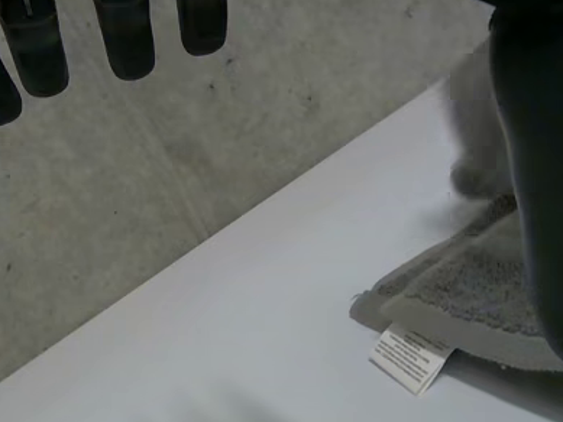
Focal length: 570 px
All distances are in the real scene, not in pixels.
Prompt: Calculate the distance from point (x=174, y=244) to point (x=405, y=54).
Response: Somewhere around 423 millimeters.

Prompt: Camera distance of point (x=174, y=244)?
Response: It's about 672 millimeters away.

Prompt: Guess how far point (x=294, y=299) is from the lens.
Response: The depth is 437 millimeters.

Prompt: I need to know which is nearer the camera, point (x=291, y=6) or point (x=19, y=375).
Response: It looks like point (x=19, y=375) is nearer.

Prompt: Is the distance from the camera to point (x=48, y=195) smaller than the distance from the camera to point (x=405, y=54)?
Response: yep

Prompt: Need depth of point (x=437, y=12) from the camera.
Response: 854 millimeters, roughly.

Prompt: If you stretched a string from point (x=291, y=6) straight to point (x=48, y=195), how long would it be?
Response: Looks like 381 millimeters.

